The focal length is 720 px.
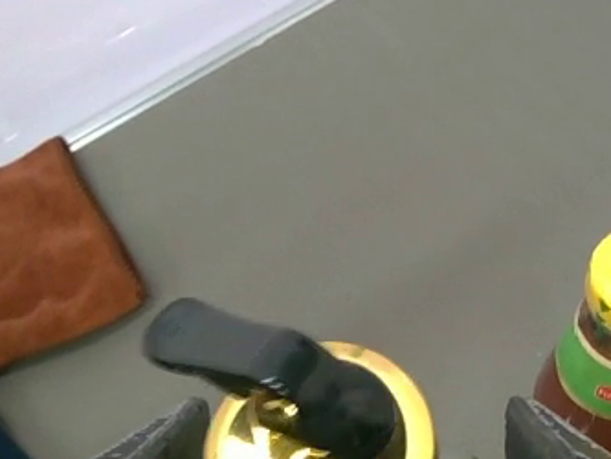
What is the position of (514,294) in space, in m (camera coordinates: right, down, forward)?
(0.118, 0.037, 0.397)

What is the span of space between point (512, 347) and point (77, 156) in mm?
332

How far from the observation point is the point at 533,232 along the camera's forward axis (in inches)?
16.44

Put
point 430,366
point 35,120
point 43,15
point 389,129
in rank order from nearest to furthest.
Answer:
point 430,366, point 389,129, point 43,15, point 35,120

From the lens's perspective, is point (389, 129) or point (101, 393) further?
point (389, 129)

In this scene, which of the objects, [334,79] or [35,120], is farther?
[35,120]

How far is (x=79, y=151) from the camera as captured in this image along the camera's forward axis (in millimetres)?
537

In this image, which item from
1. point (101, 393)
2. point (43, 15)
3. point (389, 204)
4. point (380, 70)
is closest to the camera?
point (101, 393)

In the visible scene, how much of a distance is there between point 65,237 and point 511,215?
279mm

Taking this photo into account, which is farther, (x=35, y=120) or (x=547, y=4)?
(x=35, y=120)

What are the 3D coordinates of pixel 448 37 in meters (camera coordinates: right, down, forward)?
(0.103, -0.136, 0.524)

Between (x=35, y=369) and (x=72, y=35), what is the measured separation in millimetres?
270

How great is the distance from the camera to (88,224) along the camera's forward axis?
47.4cm

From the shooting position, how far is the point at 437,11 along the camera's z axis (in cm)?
54.2

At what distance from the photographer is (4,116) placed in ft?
1.96

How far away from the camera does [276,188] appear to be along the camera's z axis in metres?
0.48

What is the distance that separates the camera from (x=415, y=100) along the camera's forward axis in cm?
49.7

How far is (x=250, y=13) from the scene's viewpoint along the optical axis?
0.64m

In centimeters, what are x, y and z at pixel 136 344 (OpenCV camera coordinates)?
(-10.0, 6.9, 43.4)

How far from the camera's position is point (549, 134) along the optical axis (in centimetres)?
45.6

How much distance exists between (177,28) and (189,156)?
0.16 metres

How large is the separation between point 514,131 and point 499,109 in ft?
0.07

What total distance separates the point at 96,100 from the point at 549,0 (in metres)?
0.37
